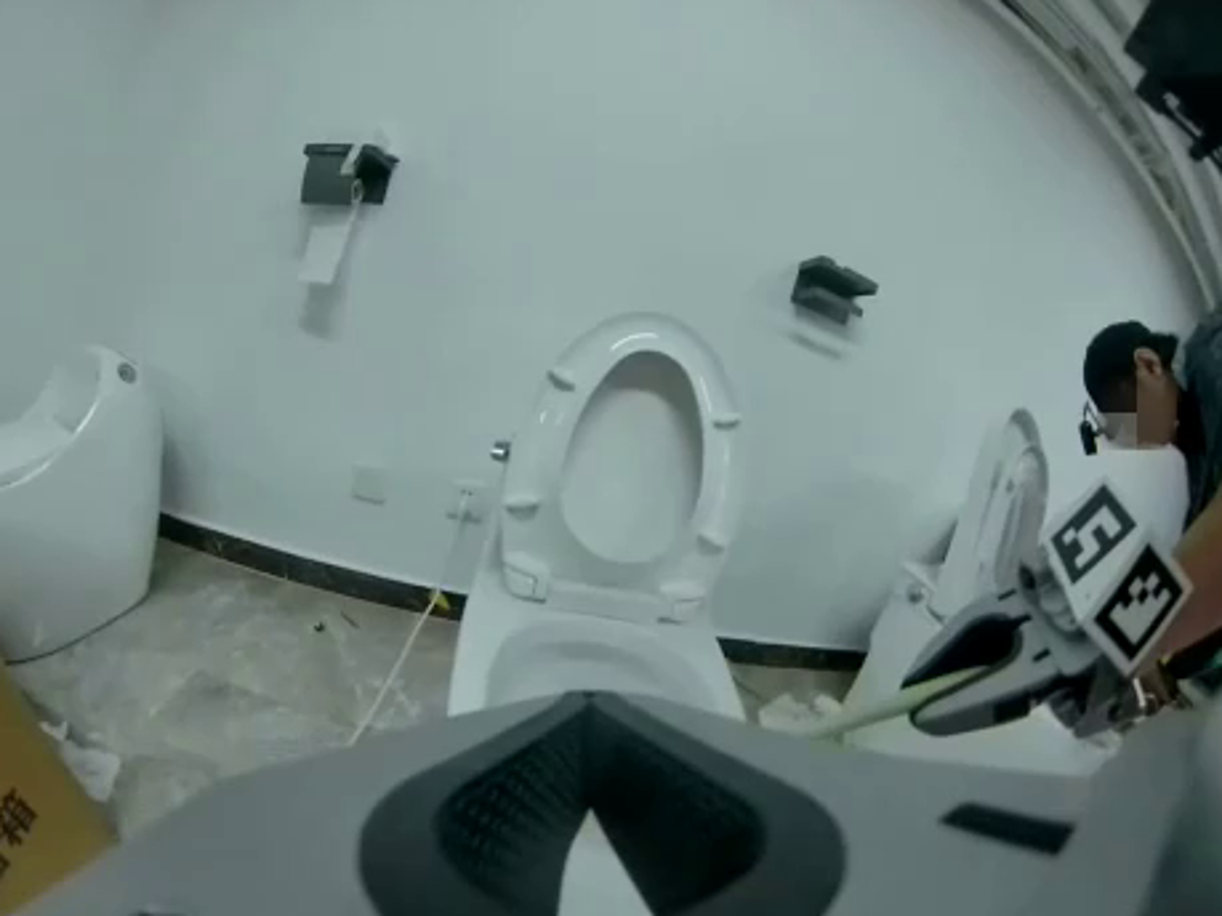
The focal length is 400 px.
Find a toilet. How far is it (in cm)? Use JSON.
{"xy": [600, 613], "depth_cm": 58.7}
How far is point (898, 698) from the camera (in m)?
0.226
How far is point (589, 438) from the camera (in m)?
0.616
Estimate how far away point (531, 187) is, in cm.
73.8
